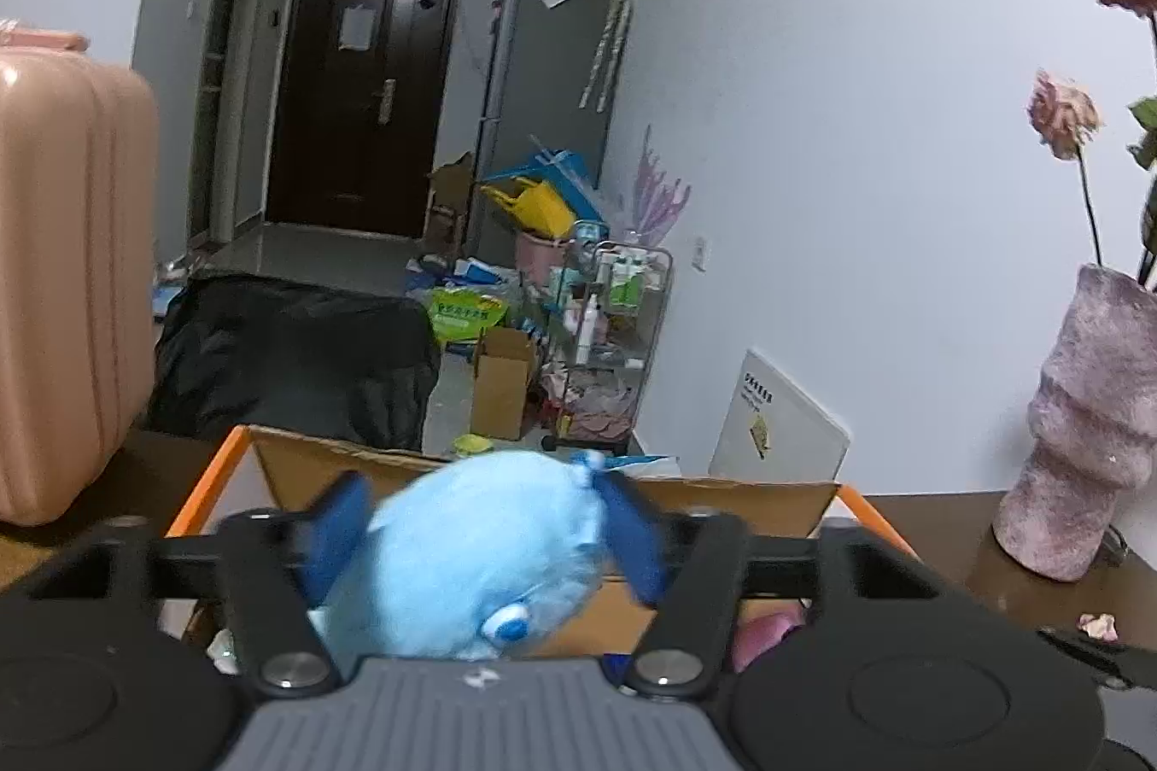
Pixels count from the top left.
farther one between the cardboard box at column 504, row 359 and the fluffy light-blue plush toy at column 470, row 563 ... cardboard box
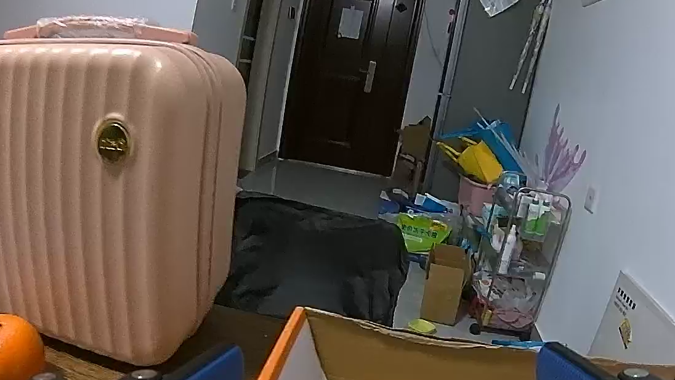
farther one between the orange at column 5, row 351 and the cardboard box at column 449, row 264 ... cardboard box
